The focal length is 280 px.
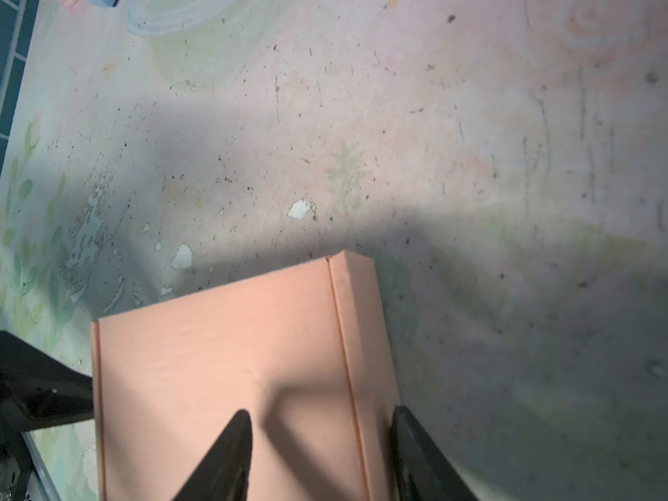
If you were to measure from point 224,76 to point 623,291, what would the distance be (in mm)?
236

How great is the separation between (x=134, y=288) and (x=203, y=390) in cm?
15.7

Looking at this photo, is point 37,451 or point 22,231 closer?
point 37,451

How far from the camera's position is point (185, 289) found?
192 mm

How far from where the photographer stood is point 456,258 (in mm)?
120

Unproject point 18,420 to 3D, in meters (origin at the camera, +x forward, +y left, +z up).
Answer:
(0.151, 0.186, -0.094)

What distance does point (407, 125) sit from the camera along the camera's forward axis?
0.448ft

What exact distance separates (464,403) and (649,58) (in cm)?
12.8

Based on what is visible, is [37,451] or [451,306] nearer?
[451,306]

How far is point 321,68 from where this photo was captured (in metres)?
0.16

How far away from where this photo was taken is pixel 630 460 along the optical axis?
0.301 ft

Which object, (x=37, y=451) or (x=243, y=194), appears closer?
(x=243, y=194)

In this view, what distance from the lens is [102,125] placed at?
0.28m

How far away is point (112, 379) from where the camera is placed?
0.13 meters

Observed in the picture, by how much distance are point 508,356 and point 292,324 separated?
0.08m

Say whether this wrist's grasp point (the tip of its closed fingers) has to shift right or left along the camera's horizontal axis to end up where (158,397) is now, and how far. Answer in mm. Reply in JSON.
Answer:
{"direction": "left", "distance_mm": 72}

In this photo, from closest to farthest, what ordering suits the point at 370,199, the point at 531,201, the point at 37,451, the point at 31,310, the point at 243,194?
the point at 531,201 < the point at 370,199 < the point at 243,194 < the point at 37,451 < the point at 31,310

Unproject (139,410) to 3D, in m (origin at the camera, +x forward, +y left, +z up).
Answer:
(0.124, 0.091, -0.070)

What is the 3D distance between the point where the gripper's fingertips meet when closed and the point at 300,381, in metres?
0.01

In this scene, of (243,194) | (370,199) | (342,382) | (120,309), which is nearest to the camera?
(342,382)

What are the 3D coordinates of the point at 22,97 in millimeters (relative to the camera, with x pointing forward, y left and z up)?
(402, 464, 213)

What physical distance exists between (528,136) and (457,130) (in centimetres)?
2.5

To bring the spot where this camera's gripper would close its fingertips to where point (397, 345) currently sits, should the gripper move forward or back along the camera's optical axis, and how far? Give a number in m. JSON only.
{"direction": "forward", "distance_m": 0.034}

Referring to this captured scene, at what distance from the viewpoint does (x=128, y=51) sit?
0.875ft

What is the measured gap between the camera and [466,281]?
0.12 metres

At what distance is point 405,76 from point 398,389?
0.444 feet

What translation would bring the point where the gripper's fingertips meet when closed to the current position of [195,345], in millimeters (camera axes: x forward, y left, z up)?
(22, 52, 16)
